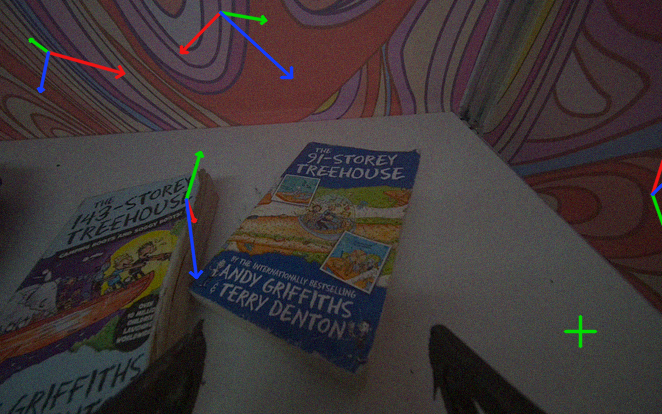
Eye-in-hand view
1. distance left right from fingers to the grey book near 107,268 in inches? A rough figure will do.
7in to the left
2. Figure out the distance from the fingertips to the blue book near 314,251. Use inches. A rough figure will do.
~3in
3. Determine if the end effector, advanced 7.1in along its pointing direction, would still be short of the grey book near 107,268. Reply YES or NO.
NO
